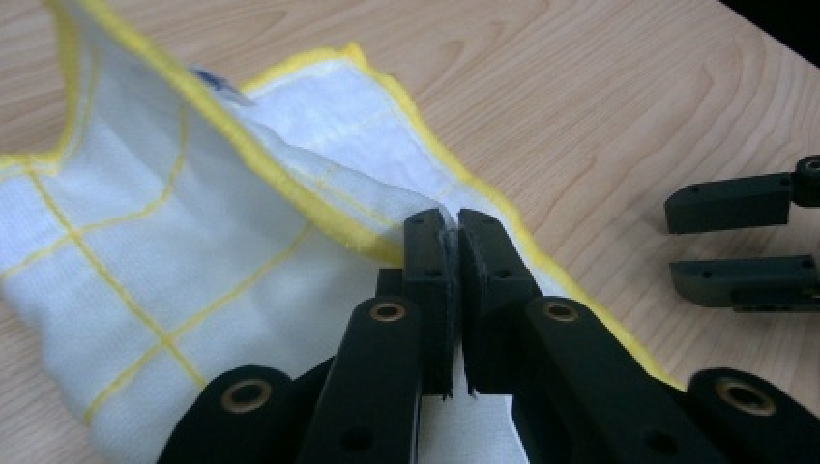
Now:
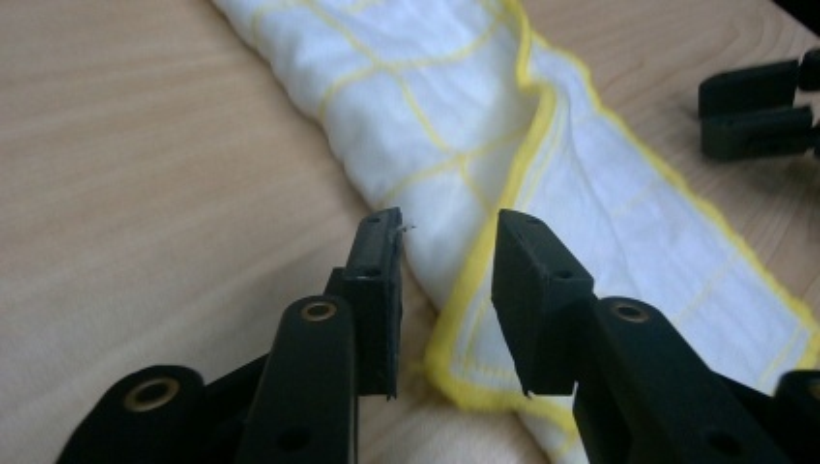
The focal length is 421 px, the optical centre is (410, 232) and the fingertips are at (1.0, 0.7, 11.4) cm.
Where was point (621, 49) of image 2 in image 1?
[568, 142]
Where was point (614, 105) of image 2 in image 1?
[555, 245]
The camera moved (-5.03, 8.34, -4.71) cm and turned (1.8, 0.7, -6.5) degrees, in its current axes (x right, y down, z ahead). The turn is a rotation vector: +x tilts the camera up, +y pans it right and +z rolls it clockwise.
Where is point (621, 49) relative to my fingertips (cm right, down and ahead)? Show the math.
In image 1: (568, 142)
Lens distortion: small
Corrected for the turn = (568, 142) rotated by (-1.8, -0.7, 6.5) degrees = (570, 174)
Disparity in y = 174 - 49 = 125 px
Pixels from centre = 174 - 232 = -58 px
Depth = (focal length * move down - pixels from centre * move ahead) / disparity = (421 * 8.34 - (-58) * (-4.71)) / 125 = (3511.14 - 273.18) / 125 = 3237.96 / 125 = 25.9 cm
Right of the camera: about 13.1 cm
Down from the camera: about -11.4 cm
From the fingertips = (right, down, depth) - fingertips = (13.1, -11.4, 25.9) - (1.0, 0.7, 11.4) = (12.1, -12.1, 14.5) cm
Between the fingers? no
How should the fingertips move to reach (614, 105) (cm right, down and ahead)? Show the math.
In image 1: (555, 245)
Lens distortion: small
Corrected for the turn = (555, 245) rotated by (-1.8, -0.7, 6.5) degrees = (546, 274)
Disparity in y = 274 - 105 = 169 px
Pixels from centre = 274 - 232 = 42 px
Depth = (focal length * move down - pixels from centre * move ahead) / disparity = (421 * 8.34 - 42 * (-4.71)) / 169 = (3511.14 - (-197.82)) / 169 = 3708.96 / 169 = 21.9 cm
Right of the camera = (x - centre x) * depth / focal length = (614 - 410) * 21.9 / 421 = 10.6 cm
Down from the camera = (y - centre y) * depth / focal length = (105 - 232) * 21.9 / 421 = -6.6 cm
From the fingertips = (right, down, depth) - fingertips = (10.6, -6.6, 21.9) - (1.0, 0.7, 11.4) = (9.6, -7.3, 10.5) cm
Between the fingers? no
